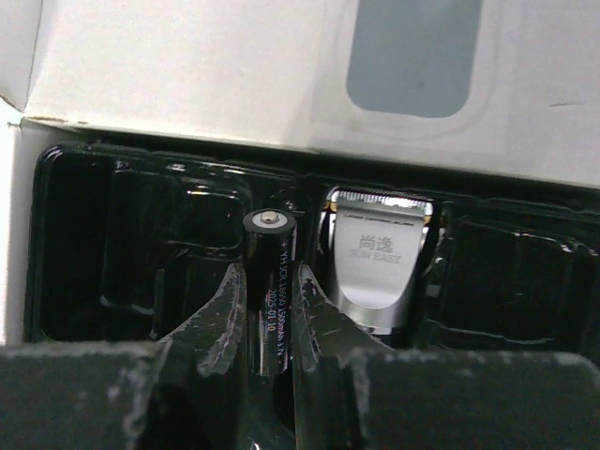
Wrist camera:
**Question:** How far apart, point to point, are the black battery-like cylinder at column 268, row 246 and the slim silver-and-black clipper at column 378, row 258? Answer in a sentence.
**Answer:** The straight-line distance between the black battery-like cylinder at column 268, row 246 and the slim silver-and-black clipper at column 378, row 258 is 6.7 cm.

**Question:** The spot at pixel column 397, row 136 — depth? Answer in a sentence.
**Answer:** The camera depth at the spot at pixel column 397, row 136 is 15.6 cm.

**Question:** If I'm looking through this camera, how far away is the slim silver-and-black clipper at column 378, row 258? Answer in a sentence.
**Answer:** The camera depth at the slim silver-and-black clipper at column 378, row 258 is 17.6 cm.

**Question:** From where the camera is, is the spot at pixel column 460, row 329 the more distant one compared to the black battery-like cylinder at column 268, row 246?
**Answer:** yes

